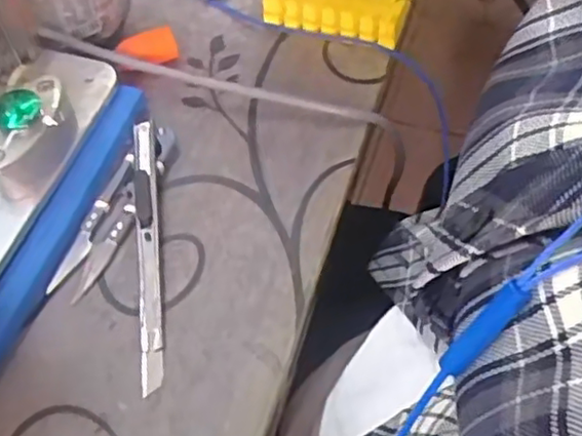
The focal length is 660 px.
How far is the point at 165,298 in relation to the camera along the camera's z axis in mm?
304

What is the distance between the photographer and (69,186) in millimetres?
321

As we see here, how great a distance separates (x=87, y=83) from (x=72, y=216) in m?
0.078

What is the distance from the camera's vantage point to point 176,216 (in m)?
0.329

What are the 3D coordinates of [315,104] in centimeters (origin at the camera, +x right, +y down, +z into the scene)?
(1.3, -6.1, 35.4)

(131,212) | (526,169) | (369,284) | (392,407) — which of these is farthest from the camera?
(369,284)

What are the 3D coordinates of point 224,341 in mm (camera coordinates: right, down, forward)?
(-30, 55, 293)

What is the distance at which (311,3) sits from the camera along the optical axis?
1.235 ft

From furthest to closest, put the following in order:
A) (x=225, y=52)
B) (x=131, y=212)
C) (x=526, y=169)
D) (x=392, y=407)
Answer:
(x=225, y=52), (x=131, y=212), (x=392, y=407), (x=526, y=169)

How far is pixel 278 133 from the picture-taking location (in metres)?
0.357

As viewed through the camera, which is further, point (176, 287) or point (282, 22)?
point (282, 22)

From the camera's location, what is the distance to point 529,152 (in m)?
0.193

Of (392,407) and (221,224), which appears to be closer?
(392,407)

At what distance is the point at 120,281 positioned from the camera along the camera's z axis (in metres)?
0.310

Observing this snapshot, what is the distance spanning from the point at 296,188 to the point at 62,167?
11.6 centimetres

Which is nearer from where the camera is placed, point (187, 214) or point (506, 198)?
point (506, 198)

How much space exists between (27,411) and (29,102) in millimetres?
139

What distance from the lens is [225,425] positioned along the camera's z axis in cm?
27.3

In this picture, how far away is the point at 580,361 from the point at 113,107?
27.0cm

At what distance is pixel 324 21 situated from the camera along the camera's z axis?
0.381 metres

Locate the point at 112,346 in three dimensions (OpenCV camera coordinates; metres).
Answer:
(-0.079, 0.057, 0.290)

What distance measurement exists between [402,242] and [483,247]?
15.9 cm

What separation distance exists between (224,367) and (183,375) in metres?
0.018
